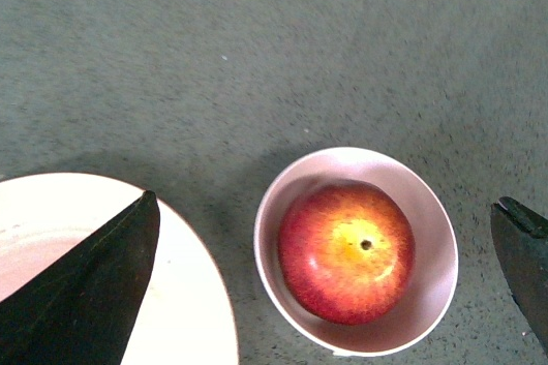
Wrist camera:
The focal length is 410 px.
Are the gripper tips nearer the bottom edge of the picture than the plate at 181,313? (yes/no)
no
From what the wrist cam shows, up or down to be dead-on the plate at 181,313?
down
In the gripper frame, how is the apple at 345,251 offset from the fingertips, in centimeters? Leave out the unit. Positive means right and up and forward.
(2.3, -9.2, 7.1)
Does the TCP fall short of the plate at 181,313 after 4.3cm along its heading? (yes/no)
yes
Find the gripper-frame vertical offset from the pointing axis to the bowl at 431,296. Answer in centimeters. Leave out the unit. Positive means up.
-12.8
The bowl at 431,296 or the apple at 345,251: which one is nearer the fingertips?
apple
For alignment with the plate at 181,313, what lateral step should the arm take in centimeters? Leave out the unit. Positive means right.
-6.9
